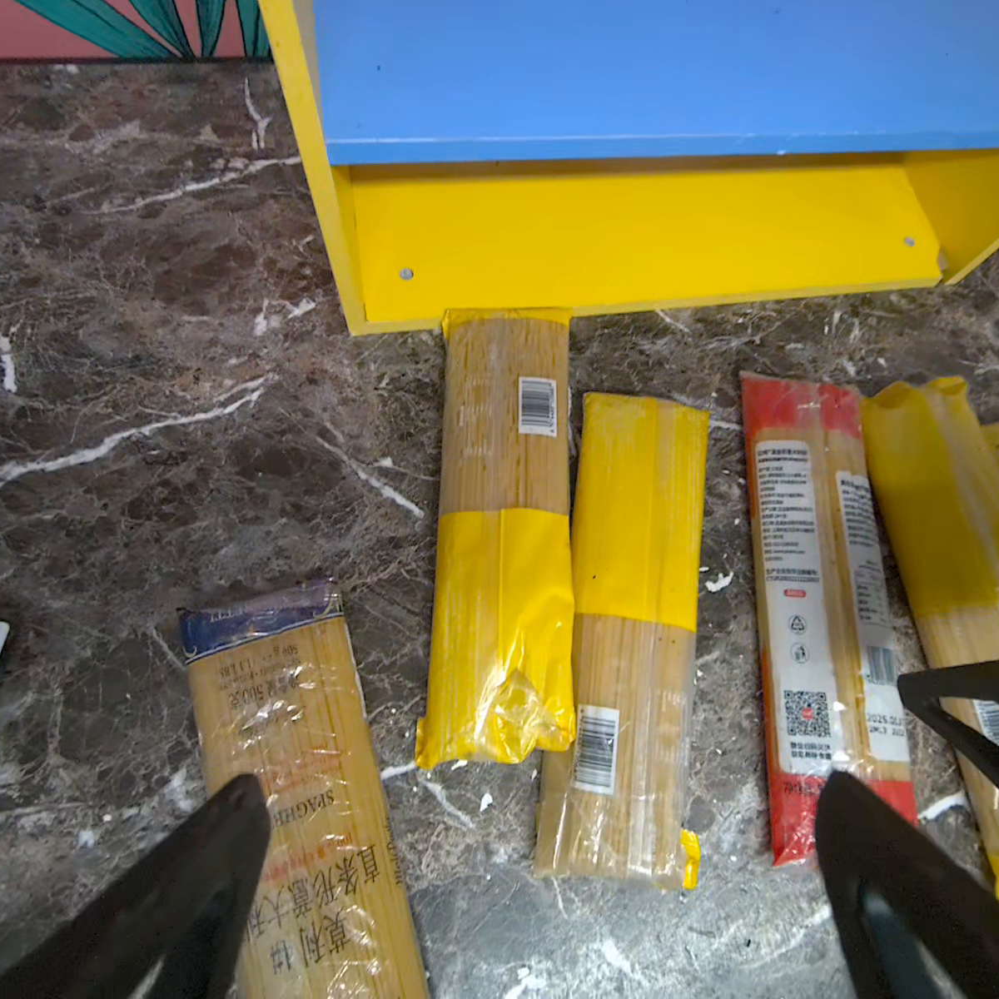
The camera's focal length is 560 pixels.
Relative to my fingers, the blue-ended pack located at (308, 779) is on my left.
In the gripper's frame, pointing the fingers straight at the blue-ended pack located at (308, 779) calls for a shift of 4 in to the left and 6 in down.
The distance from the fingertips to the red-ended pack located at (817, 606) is 12 in.
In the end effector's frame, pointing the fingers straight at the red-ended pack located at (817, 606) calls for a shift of 7 in to the right and 5 in down.
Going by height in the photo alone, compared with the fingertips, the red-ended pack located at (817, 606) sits higher.
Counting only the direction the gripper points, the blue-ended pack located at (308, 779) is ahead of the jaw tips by 5 in.
